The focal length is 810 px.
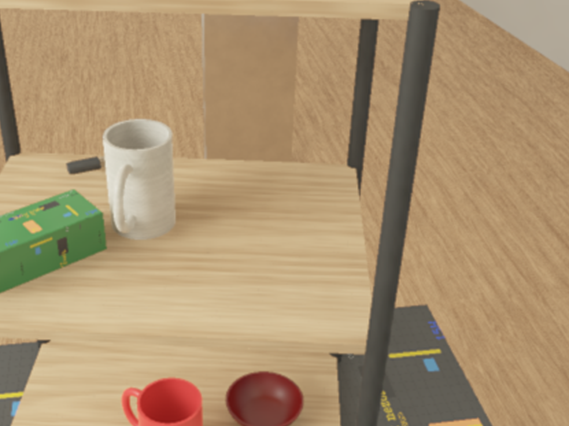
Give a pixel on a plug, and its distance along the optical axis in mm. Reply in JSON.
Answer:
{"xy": [85, 165], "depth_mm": 896}

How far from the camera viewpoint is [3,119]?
902 mm

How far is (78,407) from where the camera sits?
3.262 ft

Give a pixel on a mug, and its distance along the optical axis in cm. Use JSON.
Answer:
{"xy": [140, 178], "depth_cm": 76.0}

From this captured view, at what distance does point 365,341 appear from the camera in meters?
0.688

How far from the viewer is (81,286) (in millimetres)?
732

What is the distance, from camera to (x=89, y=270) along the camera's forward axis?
753 millimetres

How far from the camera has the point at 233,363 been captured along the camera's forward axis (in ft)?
3.519

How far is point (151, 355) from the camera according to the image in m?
1.078
